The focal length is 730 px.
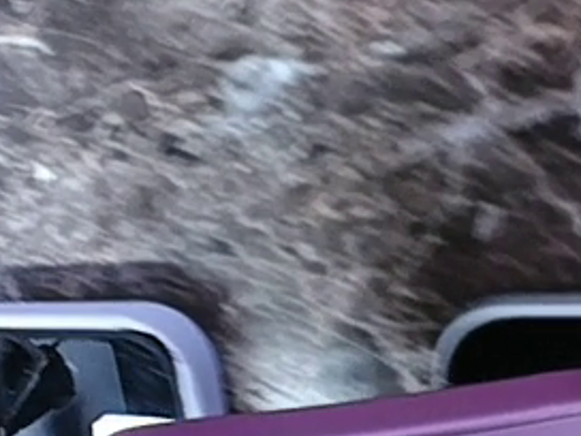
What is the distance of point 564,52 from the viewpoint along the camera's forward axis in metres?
0.106

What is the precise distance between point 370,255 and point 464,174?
0.022m

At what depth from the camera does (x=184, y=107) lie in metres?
0.135

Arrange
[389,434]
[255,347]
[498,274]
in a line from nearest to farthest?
[389,434] < [498,274] < [255,347]

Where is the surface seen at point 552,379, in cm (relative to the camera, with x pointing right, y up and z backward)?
(2.7, -1.7, -7.1)

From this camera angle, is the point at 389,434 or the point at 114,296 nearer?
the point at 389,434

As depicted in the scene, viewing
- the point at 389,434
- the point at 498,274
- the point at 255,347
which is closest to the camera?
the point at 389,434

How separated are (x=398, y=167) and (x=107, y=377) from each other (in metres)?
0.070

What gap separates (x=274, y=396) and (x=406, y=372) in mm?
28

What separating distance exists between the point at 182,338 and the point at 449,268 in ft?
0.169

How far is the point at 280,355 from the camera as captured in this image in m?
0.137

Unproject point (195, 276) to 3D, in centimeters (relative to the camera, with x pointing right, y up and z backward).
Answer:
(-1.8, -1.1, -14.2)

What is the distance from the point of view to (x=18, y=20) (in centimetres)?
14.9

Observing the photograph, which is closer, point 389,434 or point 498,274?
point 389,434

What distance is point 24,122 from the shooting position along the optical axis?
0.502ft

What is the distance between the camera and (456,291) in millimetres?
121

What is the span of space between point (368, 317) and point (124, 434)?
0.062 meters

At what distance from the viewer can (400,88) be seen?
11.8 centimetres

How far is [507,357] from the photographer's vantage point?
0.365ft

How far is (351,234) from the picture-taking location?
4.98 inches

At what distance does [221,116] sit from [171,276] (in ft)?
0.110

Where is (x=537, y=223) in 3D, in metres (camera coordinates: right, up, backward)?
(0.039, -0.001, -0.113)
